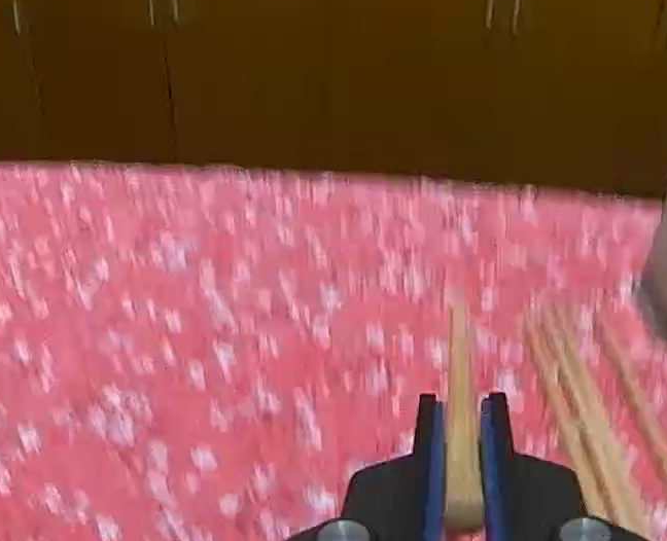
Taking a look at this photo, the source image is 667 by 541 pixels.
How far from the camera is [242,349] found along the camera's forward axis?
32.6 cm

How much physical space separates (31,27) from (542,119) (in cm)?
128.9

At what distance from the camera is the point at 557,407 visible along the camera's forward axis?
28.8 centimetres

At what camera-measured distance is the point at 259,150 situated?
1.542 metres

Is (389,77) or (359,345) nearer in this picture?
(359,345)

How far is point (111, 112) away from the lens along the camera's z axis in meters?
1.499

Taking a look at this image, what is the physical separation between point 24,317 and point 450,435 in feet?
1.010

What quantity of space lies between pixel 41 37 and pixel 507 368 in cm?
148.2

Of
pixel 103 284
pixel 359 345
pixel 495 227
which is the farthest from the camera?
pixel 495 227

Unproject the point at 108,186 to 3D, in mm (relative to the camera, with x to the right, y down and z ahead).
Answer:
(-171, -61, 453)

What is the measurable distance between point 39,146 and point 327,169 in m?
0.799

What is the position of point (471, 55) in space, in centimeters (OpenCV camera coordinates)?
(30.0, -48.9, 134.8)

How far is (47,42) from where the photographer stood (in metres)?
1.387

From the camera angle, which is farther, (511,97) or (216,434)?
(511,97)

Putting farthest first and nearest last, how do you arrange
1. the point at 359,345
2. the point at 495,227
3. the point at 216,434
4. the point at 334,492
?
1. the point at 495,227
2. the point at 359,345
3. the point at 216,434
4. the point at 334,492

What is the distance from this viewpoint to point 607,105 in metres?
1.386

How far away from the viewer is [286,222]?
1.368ft

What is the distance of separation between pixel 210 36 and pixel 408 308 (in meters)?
1.199

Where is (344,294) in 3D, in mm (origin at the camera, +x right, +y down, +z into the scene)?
(6, 14, 361)

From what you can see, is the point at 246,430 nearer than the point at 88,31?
Yes

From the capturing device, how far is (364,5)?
4.264 feet

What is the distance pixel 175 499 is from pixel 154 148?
141.8 cm

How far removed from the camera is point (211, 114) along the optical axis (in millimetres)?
1486
